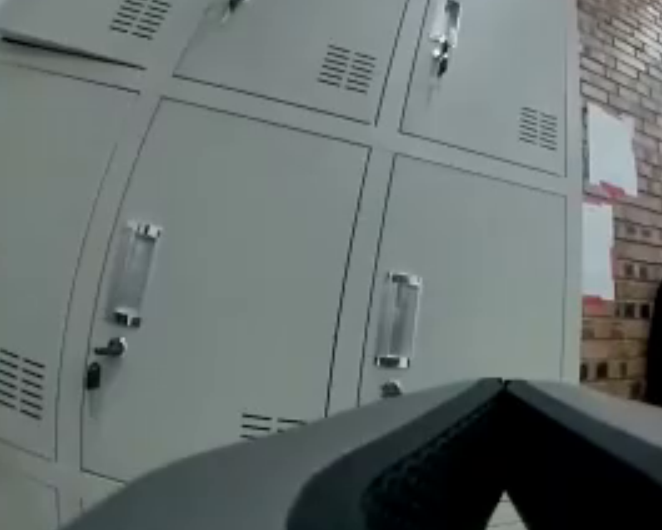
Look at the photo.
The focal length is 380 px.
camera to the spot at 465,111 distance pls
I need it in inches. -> approximately 18.3 in
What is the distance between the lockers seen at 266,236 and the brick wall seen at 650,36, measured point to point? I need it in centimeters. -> approximately 168.4 cm
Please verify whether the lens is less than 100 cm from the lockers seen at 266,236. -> yep
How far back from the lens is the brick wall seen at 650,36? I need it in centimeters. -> approximately 96.9 cm
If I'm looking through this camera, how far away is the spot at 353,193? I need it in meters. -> approximately 0.446 m
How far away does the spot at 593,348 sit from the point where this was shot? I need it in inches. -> approximately 33.3 in
